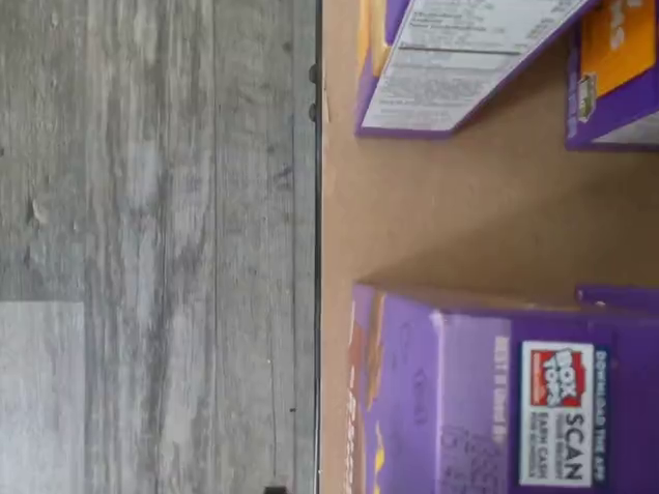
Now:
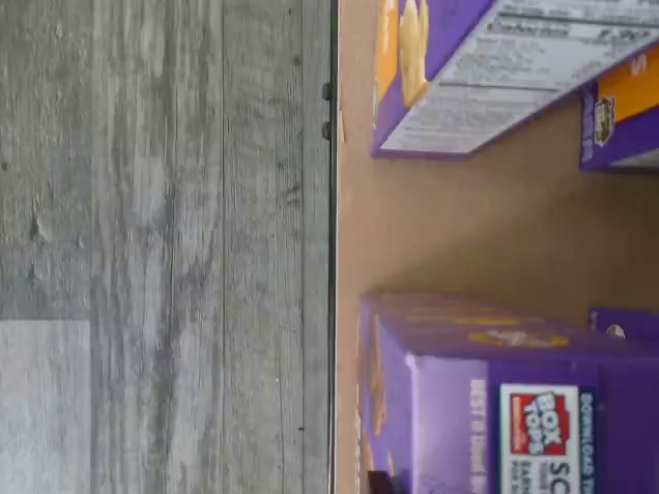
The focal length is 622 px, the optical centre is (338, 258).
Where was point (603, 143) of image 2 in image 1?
[586, 119]
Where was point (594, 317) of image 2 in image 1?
[580, 294]
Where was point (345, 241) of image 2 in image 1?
[330, 220]
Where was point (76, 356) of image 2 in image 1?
[71, 337]
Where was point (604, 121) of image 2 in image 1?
[587, 98]
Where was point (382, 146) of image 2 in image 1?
[363, 124]
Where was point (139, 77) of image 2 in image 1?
[132, 63]
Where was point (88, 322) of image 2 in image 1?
[82, 304]
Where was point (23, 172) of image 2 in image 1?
[20, 157]
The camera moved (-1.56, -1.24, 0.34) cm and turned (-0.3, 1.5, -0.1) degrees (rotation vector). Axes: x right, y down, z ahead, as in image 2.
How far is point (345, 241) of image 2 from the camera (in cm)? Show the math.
Match in image 1: (330, 220)
Lens distortion: small
Corrected for the turn = (330, 220) rotated by (0.3, -1.5, 0.1) degrees = (314, 217)
Parallax in x = 314 - 345 = -31 px
Pixels from centre = 314 - 338 = -24 px
Depth = (focal length * move right - pixels from centre * move ahead) / parallax = (622 * (-1.56) - (-24) * 0.34) / (-31) = (-970.32 - (-8.16)) / (-31) = -962.16 / (-31) = 31.0 cm
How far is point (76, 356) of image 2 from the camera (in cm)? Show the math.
Match in image 1: (71, 337)
Lens distortion: small
Corrected for the turn = (71, 337) rotated by (0.3, -1.5, 0.1) degrees = (52, 334)
Parallax in x = 52 - 76 = -24 px
Pixels from centre = 52 - 338 = -286 px
Depth = (focal length * move right - pixels from centre * move ahead) / parallax = (622 * (-1.56) - (-286) * 0.34) / (-24) = (-970.32 - (-97.24)) / (-24) = -873.08 / (-24) = 36.4 cm
